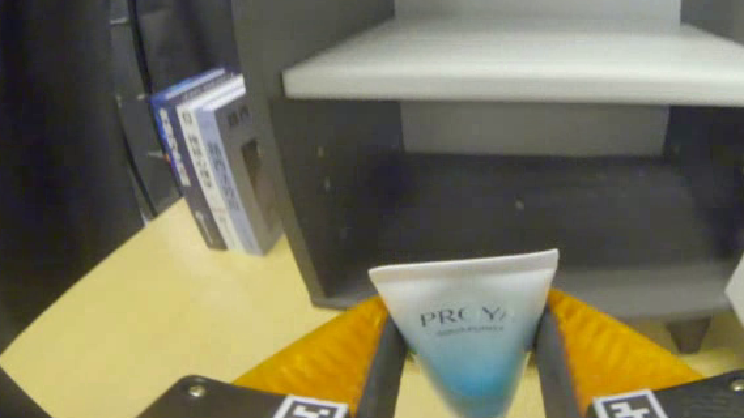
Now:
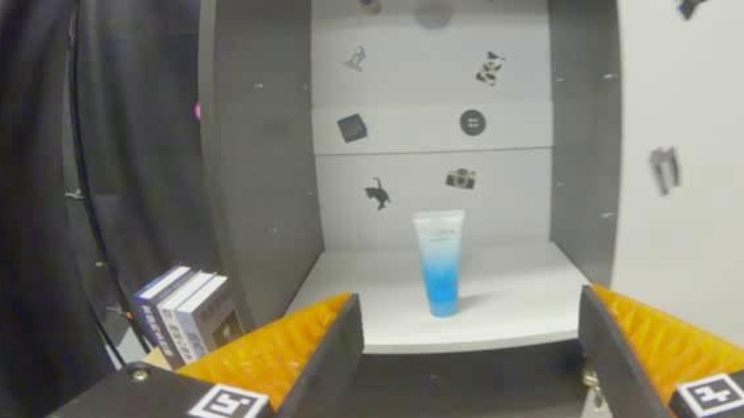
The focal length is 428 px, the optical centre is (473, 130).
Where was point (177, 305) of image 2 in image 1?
[200, 105]
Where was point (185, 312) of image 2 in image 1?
[207, 112]
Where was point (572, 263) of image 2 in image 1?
[717, 35]
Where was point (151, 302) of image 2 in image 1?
[170, 104]
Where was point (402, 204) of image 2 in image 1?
out of view
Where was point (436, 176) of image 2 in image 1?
out of view
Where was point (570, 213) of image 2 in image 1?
out of view
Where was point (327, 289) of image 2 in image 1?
[386, 39]
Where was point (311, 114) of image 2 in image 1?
out of view
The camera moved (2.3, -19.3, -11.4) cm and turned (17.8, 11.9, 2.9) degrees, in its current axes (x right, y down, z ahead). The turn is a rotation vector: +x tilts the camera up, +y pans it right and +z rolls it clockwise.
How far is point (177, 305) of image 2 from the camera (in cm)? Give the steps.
Same point in image 1: (200, 105)
Lens distortion: too large to triangulate
Depth ≈ 48.9 cm
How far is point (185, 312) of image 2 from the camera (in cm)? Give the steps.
Same point in image 1: (207, 112)
Lens distortion: too large to triangulate
Depth ≈ 47.6 cm
